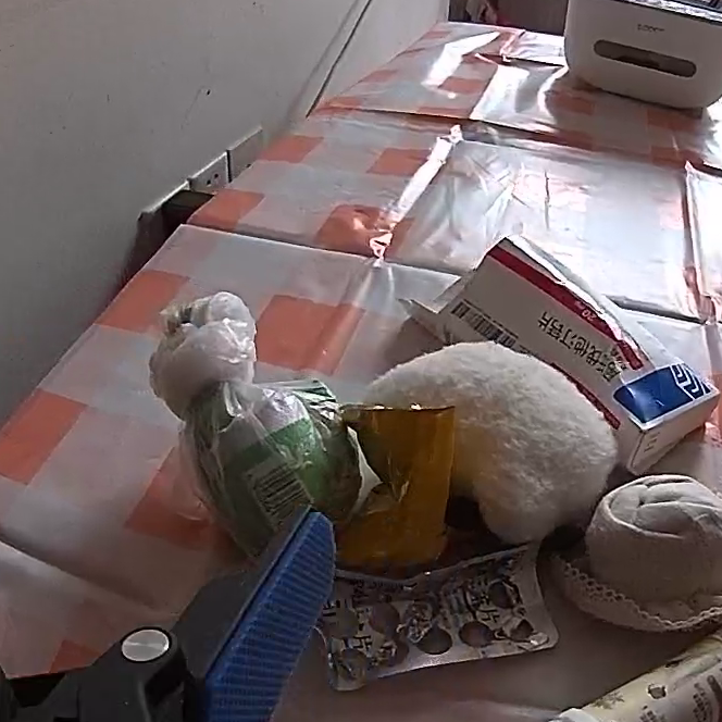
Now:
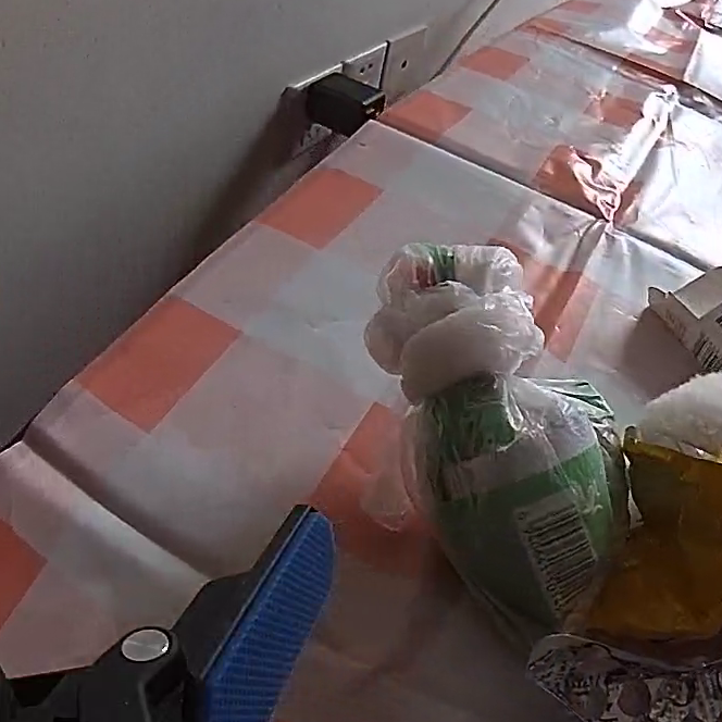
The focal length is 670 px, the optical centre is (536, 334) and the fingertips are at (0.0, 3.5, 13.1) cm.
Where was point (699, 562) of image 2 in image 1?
[414, 499]
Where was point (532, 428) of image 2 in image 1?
[244, 413]
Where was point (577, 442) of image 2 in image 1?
[283, 417]
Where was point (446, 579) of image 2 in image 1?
[229, 547]
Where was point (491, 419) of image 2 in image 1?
[216, 412]
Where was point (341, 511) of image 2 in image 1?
[157, 512]
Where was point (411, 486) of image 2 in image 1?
[194, 483]
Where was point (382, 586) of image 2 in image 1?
[184, 558]
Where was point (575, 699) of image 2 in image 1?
[325, 619]
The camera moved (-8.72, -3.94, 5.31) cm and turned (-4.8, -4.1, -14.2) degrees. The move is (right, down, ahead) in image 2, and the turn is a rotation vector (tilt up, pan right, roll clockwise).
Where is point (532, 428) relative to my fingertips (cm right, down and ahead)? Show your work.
In image 1: (244, 413)
Lens distortion: too large to triangulate
Depth by eye ≈ 17.5 cm
Right of the camera = (x − centre x) × depth / focal length = (532 − 536) × 17.5 / 670 = -0.1 cm
Down from the camera = (y − centre y) × depth / focal length = (428 − 334) × 17.5 / 670 = 2.5 cm
From the fingertips = (right, down, depth) − fingertips = (-0.1, 2.5, 17.5) − (0.0, 3.5, 13.1) = (-0.1, -1.0, 4.4) cm
Is that point where the fingertips would close? no
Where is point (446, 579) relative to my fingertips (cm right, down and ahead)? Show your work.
In image 1: (229, 547)
Lens distortion: too large to triangulate
Depth by eye ≈ 19.0 cm
Right of the camera ≈ -2.7 cm
Down from the camera ≈ 7.3 cm
From the fingertips = (right, down, depth) − fingertips = (-2.7, 7.3, 19.0) − (0.0, 3.5, 13.1) = (-2.7, 3.8, 5.9) cm
Is that point where the fingertips would close? no
